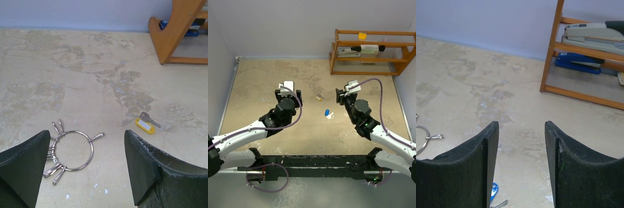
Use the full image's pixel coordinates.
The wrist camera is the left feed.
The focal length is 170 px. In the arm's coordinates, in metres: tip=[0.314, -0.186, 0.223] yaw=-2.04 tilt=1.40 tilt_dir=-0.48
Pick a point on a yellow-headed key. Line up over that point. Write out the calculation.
Yellow-headed key: at (146, 125)
Going straight down, the gripper lands at: (83, 177)
Gap right in the image ≈ 0.140 m
Gap up in the image ≈ 0.113 m
Image right, in the arm's axes = (cos(yaw), sin(yaw)) = (cos(-2.04), sin(-2.04)) = (-0.452, -0.892)
Image up, in the arm's axes = (-sin(yaw), cos(yaw)) = (0.892, -0.452)
Move = gap right × image right + gap up × image up = 0.140 × (-0.452, -0.892) + 0.113 × (0.892, -0.452) = (0.038, -0.176) m
Target = tip + move = (0.314, -0.186) + (0.038, -0.176) = (0.352, -0.362) m
Distance to move = √(0.038² + (-0.176)²) = 0.180 m
Lined up before moving (within 0.02 m)? 0.180 ≥ 0.02, so no
